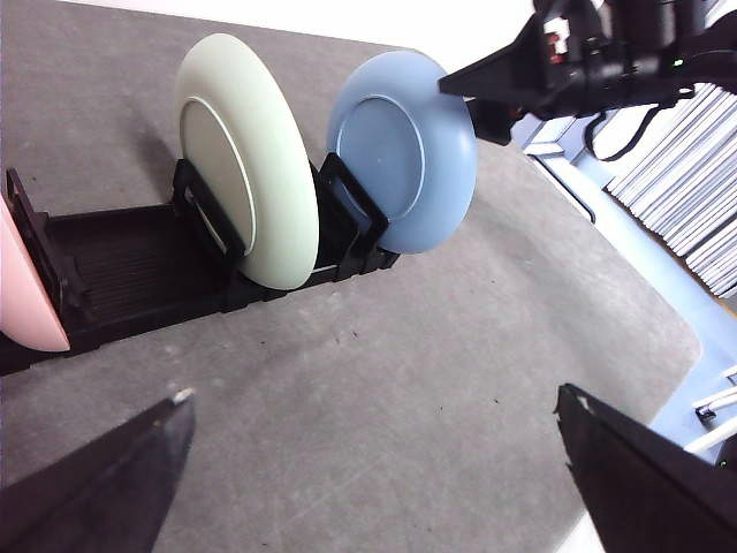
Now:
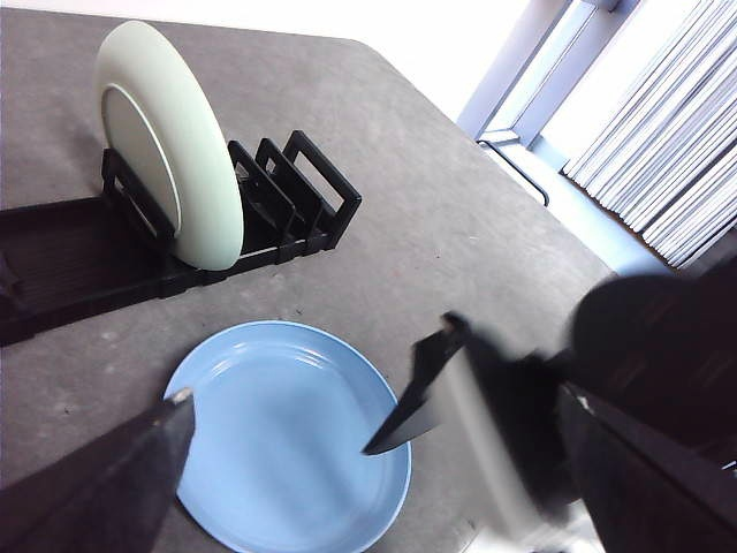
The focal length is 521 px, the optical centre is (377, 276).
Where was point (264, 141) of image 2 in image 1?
[330, 155]
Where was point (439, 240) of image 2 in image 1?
[494, 263]
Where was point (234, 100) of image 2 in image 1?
[297, 108]
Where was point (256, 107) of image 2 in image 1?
[318, 116]
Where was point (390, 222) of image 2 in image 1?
[447, 242]
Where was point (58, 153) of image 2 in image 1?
[127, 157]
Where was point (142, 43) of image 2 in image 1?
[230, 57]
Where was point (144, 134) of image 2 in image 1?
[226, 151]
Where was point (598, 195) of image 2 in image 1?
[642, 215]
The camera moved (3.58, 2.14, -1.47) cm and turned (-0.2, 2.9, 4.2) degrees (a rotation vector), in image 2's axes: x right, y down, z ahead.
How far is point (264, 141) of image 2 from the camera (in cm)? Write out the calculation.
In image 1: (330, 155)
Lens distortion: small
With the camera's turn undone = (330, 155) rotated by (0.2, -2.9, -4.2) degrees = (294, 157)
Parallax in x = 294 − 264 = 30 px
Pixels from centre = 294 − 377 = -83 px
Depth = (focal length × move right − pixels from centre × move ahead) / parallax = (521 × 3.58 − (-83) × (-1.47)) / 30 = (1865.18 − 122.01) / 30 = 1743.17 / 30 = 58.1 cm
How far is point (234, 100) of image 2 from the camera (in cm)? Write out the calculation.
In image 1: (297, 108)
Lens distortion: small
With the camera's turn undone = (297, 108) rotated by (0.2, -2.9, -4.2) degrees = (257, 112)
Parallax in x = 257 − 234 = 23 px
Pixels from centre = 257 − 377 = -120 px
Depth = (focal length × move right − pixels from centre × move ahead) / parallax = (521 × 3.58 − (-120) × (-1.47)) / 23 = (1865.18 − 176.4) / 23 = 1688.78 / 23 = 73.4 cm
